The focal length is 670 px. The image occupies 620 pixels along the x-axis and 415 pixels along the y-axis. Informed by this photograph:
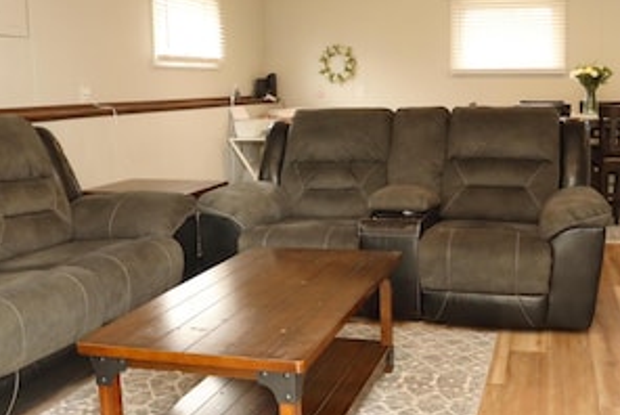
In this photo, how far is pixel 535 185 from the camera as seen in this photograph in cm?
337

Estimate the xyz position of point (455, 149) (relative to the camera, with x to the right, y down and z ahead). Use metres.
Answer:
(0.81, -0.32, 3.61)

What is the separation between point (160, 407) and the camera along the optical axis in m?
2.50

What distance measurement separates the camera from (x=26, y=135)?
3.30 m

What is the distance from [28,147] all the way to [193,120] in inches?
87.2

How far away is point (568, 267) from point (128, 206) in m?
2.00

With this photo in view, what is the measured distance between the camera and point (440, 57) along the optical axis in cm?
622

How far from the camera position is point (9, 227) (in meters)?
2.99

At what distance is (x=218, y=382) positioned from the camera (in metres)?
2.31

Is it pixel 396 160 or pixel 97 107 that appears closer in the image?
pixel 396 160

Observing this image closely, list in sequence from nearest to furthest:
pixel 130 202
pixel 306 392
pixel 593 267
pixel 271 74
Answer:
pixel 306 392 < pixel 593 267 < pixel 130 202 < pixel 271 74

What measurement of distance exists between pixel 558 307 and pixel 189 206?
1.75 meters

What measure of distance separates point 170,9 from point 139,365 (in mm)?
3941

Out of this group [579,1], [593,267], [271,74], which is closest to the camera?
[593,267]

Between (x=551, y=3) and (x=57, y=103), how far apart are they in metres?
4.22

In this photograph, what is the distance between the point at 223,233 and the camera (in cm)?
340

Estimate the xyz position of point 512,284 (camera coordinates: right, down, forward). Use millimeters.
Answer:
(895, 338, 2870)

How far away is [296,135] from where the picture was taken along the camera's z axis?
3.93 meters

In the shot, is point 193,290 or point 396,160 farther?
point 396,160

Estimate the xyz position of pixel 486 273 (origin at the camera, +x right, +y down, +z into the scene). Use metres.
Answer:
(0.79, 0.29, 2.90)

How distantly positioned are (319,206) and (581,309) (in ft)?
4.95

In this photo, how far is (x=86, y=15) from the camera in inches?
172

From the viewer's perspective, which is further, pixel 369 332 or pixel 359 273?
pixel 369 332
